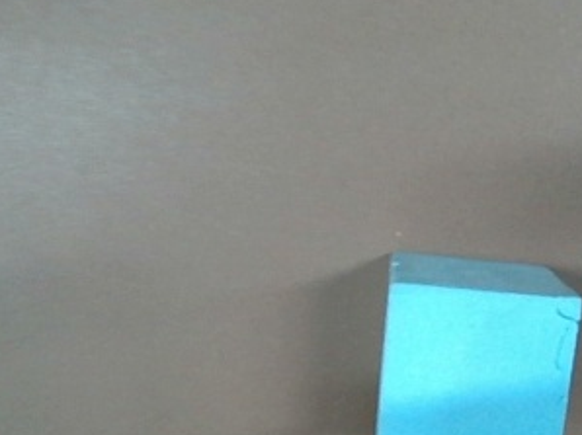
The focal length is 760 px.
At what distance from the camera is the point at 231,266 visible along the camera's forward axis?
11.69 inches

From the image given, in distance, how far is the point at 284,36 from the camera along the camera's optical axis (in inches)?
11.23

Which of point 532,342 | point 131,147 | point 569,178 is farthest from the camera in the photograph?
point 131,147

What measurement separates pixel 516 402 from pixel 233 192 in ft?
0.432

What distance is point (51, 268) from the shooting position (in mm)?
306

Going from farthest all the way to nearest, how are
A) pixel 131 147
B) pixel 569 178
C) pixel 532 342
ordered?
pixel 131 147
pixel 569 178
pixel 532 342

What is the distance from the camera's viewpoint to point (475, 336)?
0.226 m

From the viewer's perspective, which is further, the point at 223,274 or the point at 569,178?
the point at 223,274

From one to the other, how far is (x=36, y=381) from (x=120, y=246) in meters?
0.066

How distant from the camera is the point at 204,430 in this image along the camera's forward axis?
0.306 meters

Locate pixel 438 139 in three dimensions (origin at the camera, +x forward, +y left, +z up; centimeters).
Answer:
(28.2, -5.5, 2.9)

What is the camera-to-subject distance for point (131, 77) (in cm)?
29.4

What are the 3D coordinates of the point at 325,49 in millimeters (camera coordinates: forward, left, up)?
(284, -13, 60)

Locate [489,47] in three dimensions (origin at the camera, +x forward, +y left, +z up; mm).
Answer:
(276, -72, 61)

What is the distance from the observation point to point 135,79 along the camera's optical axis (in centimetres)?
29.4

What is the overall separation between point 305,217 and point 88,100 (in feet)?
0.295

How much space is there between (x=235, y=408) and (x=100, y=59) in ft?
0.463

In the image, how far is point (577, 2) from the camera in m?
0.270

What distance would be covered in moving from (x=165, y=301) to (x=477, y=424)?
5.25 inches

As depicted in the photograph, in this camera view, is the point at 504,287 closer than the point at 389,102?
Yes

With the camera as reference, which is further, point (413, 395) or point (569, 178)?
point (569, 178)

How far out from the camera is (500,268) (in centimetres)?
26.8

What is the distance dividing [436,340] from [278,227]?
8.8 centimetres
